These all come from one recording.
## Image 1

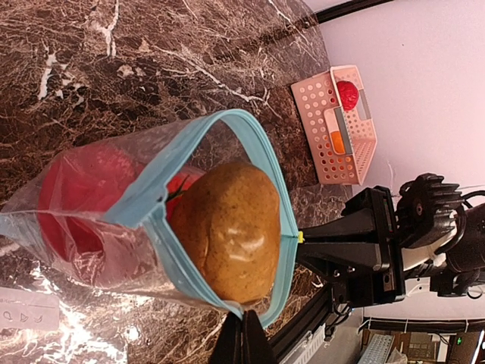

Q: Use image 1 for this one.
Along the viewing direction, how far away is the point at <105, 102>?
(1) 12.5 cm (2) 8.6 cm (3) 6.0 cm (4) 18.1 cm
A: 4
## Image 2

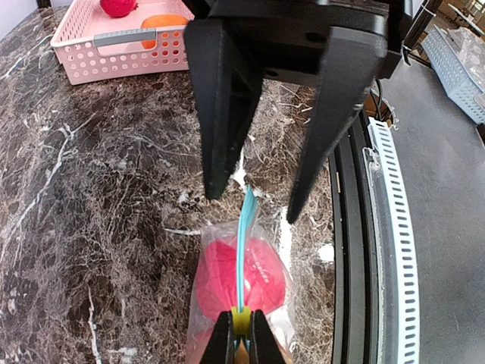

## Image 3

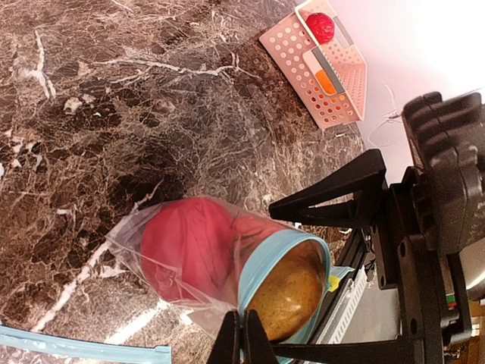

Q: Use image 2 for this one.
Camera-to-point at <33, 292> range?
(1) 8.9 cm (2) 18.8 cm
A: 2
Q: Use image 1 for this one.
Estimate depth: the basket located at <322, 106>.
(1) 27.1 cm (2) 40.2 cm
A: 2
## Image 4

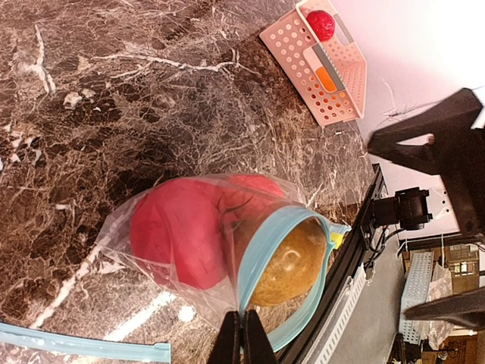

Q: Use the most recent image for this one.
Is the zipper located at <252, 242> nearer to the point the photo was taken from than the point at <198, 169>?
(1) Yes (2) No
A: 1
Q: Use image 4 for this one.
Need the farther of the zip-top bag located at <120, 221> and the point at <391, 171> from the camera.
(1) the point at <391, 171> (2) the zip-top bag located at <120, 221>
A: 1
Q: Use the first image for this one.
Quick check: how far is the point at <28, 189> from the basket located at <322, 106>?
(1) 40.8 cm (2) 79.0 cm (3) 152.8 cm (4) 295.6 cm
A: 1
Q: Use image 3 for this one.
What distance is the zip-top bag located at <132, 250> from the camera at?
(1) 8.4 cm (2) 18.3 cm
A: 2
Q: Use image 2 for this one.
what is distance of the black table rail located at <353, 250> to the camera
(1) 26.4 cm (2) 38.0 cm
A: 1
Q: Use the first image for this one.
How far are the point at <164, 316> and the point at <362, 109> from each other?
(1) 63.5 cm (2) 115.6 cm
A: 1
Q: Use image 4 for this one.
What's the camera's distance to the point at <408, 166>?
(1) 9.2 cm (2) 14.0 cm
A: 2
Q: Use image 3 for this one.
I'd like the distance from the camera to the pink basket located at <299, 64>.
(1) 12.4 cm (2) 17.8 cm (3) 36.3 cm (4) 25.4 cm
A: 3
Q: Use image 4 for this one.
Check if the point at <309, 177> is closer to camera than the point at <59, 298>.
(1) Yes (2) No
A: 2
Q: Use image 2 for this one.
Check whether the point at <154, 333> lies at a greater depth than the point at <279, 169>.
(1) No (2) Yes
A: 1
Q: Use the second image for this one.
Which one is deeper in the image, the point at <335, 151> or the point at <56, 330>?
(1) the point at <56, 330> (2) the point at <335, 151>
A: 2
